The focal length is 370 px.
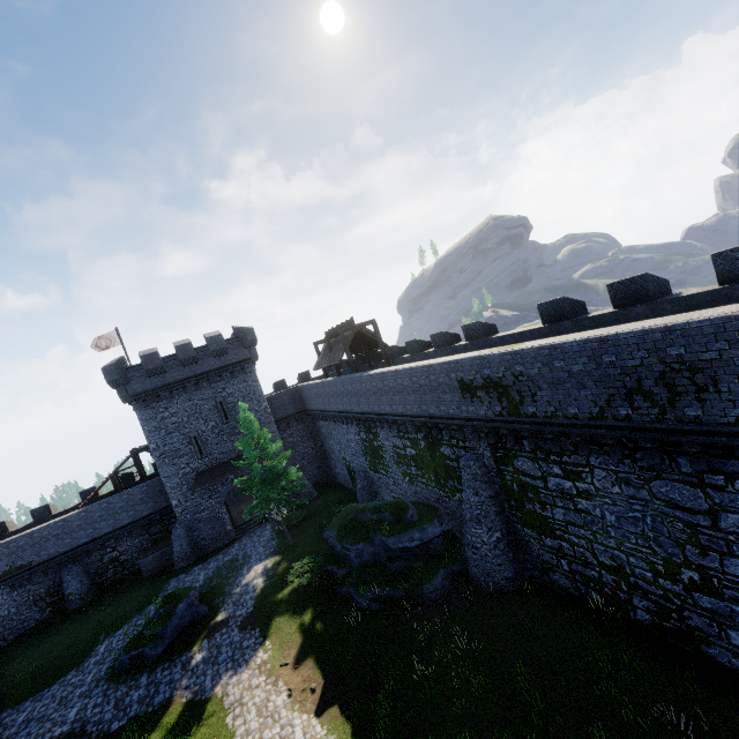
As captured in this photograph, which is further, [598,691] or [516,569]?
[516,569]

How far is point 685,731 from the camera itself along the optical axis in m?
9.45

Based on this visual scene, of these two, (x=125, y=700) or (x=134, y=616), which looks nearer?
(x=125, y=700)

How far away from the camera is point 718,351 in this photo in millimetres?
7805

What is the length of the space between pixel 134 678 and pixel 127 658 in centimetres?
127

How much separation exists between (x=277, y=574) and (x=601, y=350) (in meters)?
22.3

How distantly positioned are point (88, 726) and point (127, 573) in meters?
17.9

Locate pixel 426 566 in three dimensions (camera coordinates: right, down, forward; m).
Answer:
(2.74, 9.42, 17.69)

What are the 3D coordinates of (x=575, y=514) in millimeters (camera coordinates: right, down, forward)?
(7313, 5141, 13109)

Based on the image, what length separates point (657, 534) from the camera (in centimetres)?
1077

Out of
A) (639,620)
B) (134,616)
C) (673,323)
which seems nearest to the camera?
(673,323)

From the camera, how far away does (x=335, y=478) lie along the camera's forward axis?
38438mm

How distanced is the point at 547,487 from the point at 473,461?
349 centimetres

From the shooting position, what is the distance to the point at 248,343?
108ft

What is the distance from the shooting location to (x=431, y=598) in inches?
653

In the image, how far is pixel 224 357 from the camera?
3228cm

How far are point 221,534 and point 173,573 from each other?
163 inches

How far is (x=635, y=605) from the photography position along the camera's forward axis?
40.1 ft

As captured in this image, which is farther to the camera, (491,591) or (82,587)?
(82,587)

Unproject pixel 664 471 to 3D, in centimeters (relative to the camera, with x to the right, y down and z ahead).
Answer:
(802, 278, 1004)

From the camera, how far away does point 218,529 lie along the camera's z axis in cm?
3122

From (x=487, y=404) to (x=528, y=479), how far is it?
11.2 feet

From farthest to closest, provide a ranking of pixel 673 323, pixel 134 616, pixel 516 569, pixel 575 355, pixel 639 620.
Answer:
pixel 134 616, pixel 516 569, pixel 639 620, pixel 575 355, pixel 673 323
